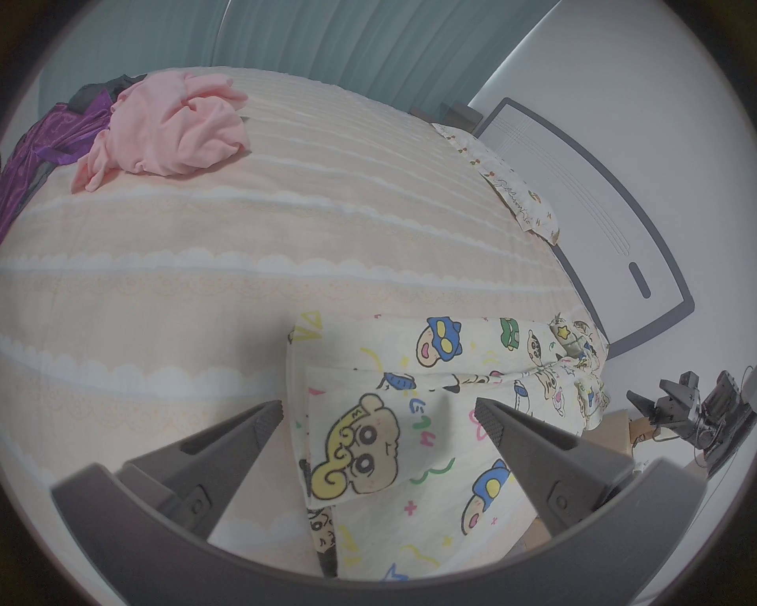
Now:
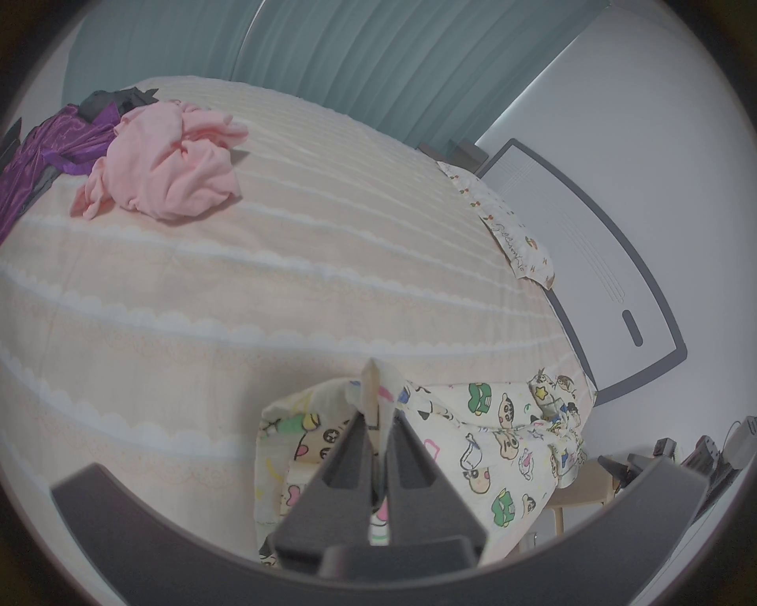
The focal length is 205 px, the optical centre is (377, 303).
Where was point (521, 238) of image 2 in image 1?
[524, 193]
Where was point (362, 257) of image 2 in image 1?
[378, 198]
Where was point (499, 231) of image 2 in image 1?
[502, 186]
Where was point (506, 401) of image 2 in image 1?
[533, 338]
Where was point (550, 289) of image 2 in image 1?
[556, 244]
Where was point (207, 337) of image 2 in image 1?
[232, 268]
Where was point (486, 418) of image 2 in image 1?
[518, 354]
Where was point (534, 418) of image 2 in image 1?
[559, 356]
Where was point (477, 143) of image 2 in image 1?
[470, 104]
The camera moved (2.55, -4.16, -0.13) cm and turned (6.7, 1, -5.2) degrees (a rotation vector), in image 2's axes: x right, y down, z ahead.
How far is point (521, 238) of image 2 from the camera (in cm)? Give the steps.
Same point in image 1: (524, 193)
Lens distortion: too large to triangulate
Depth by eye ≈ 60.4 cm
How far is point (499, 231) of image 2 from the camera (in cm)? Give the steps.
Same point in image 1: (502, 186)
Lens distortion: too large to triangulate
Depth by eye ≈ 65.2 cm
